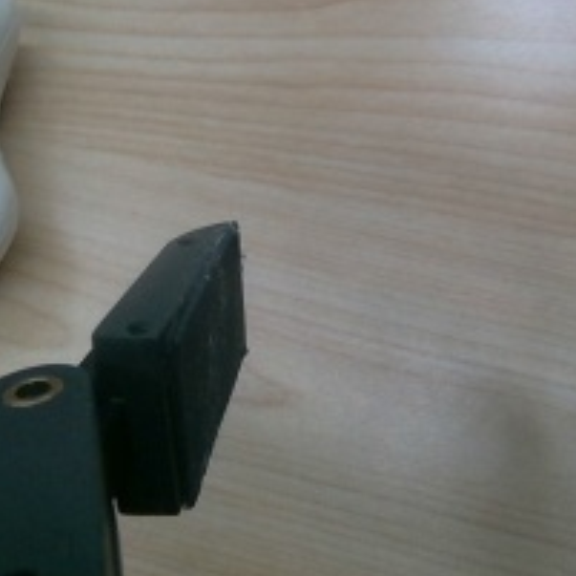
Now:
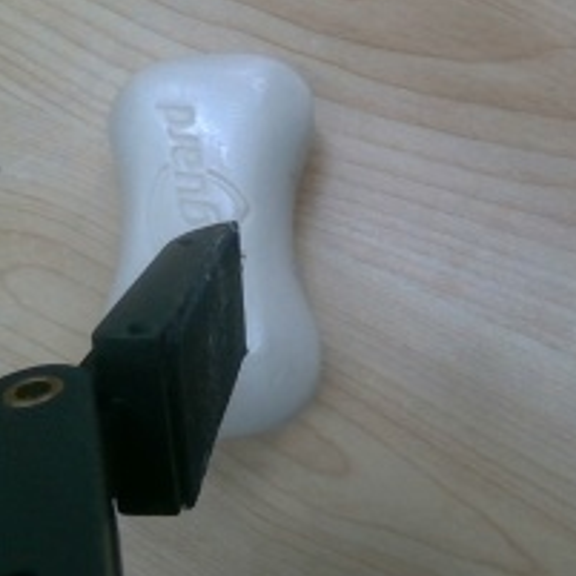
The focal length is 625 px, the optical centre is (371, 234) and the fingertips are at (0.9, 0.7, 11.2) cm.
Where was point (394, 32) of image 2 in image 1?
out of view
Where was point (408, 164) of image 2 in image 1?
[133, 65]
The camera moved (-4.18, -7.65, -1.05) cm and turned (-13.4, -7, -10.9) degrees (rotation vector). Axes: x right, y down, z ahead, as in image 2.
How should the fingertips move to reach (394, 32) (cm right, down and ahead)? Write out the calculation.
Same point in image 1: out of view, so can't triangulate
Estimated depth ≈ 18.5 cm
Right of the camera = (x − centre x) × depth / focal length = (394 − 371) × 18.5 / 625 = 0.7 cm
Down from the camera = (y − centre y) × depth / focal length = (32 − 234) × 18.5 / 625 = -6.0 cm
From the fingertips = (right, down, depth) − fingertips = (0.7, -6.0, 18.5) − (0.9, 0.7, 11.2) = (-0.2, -6.7, 7.3) cm
Is that point where the fingertips would close? no
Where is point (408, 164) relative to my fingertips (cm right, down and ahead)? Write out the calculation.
Same point in image 1: (133, 65)
Lens distortion: small
Without the rotation = (133, 65) rotated by (13.4, 7, 10.9) degrees = (249, -135)
Parallax in y = -135 − 164 = -299 px
Pixels from centre = -135 − 234 = -369 px
Depth = (focal length × move down − pixels from centre × move ahead) / parallax = (625 × (-7.65) − (-369) × (-1.05)) / (-299) = (-4781.25 − 387.45) / (-299) = -5168.7 / (-299) = 17.3 cm
Right of the camera = (x − centre x) × depth / focal length = (408 − 371) × 17.3 / 625 = 1.0 cm
Down from the camera = (y − centre y) × depth / focal length = (164 − 234) × 17.3 / 625 = -1.9 cm
From the fingertips = (right, down, depth) − fingertips = (1.0, -1.9, 17.3) − (0.9, 0.7, 11.2) = (0.1, -2.6, 6.1) cm
Is that point where the fingertips would close? no
